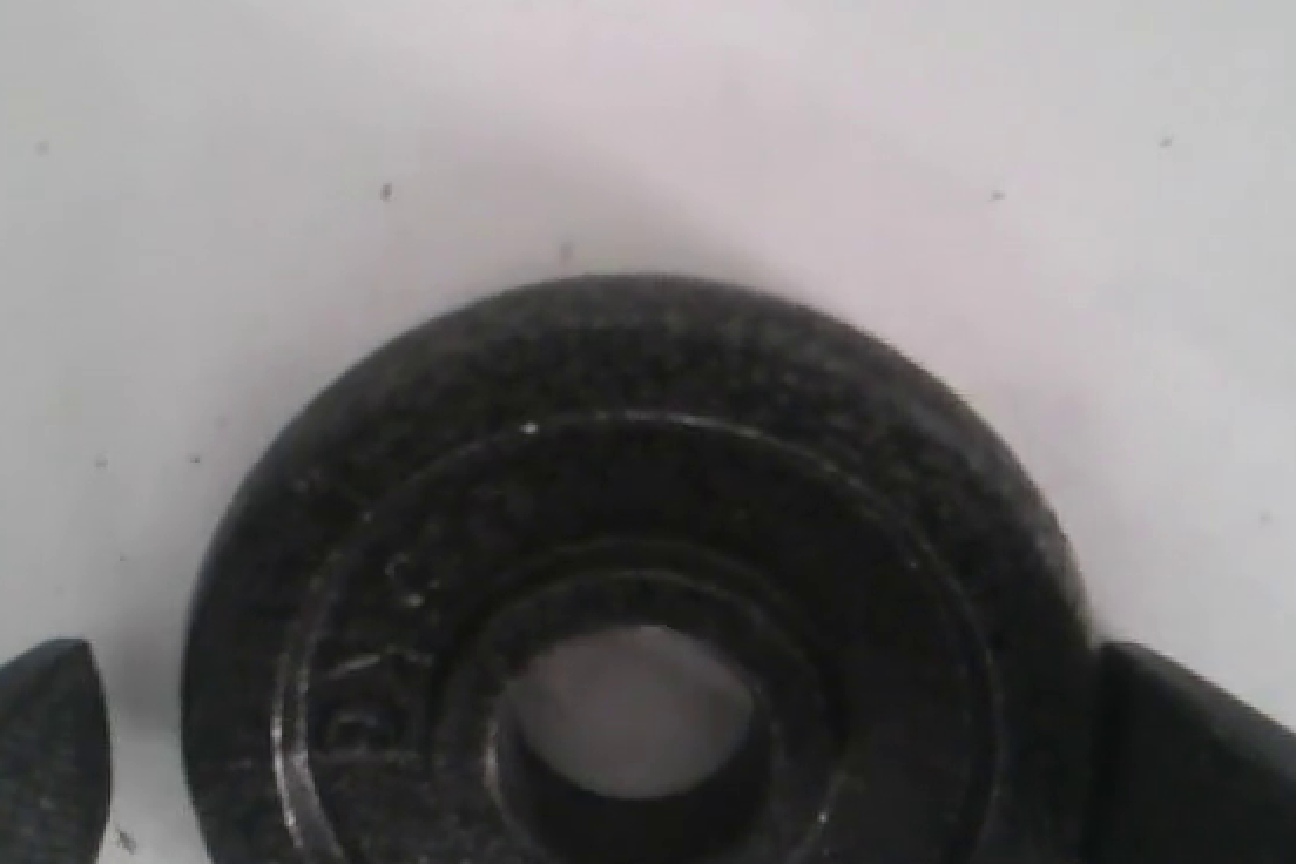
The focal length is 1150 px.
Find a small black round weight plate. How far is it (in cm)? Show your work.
Location: (569, 461)
Edges: (188, 651), (1090, 651)
Span in the image = 1090 - 188 = 902 px
True span: about 8.5 cm
Distance = focal length * true span / span in the image = 1150 * 8.5 / 902 = 10.8 cm
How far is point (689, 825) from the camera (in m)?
0.12
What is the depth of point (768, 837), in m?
0.11
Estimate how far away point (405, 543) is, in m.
0.11
